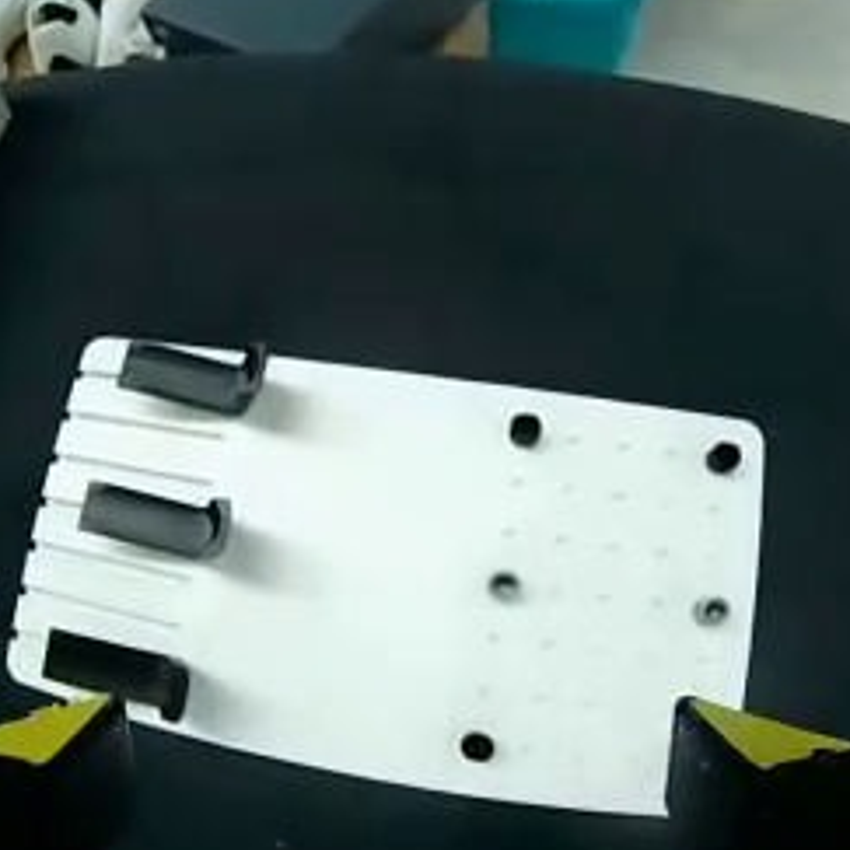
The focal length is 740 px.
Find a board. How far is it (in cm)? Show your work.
Position in the image: (393, 610)
Opposite edges: (362, 778), (417, 377)
Size in pixels = √((417 − 362)² + (778 − 377)²) = 405 px
Real size ≈ 15.9 cm
Depth = focal length × real size / size in pixels = 740 × 15.9 / 405 = 29.1 cm
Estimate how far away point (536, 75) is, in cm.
35.6
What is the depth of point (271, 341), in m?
0.320
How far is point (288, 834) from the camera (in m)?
0.256
